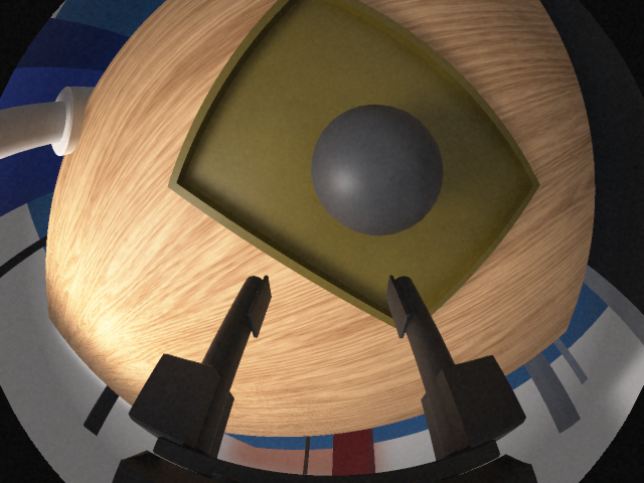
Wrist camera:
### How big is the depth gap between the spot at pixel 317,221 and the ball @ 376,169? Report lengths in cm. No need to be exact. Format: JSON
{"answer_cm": 8}

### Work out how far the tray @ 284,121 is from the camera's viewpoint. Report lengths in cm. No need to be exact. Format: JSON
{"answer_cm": 13}

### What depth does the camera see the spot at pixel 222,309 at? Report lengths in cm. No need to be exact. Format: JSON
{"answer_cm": 20}

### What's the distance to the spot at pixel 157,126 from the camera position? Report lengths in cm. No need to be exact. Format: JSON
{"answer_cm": 13}

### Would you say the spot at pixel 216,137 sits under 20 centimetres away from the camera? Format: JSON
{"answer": true}

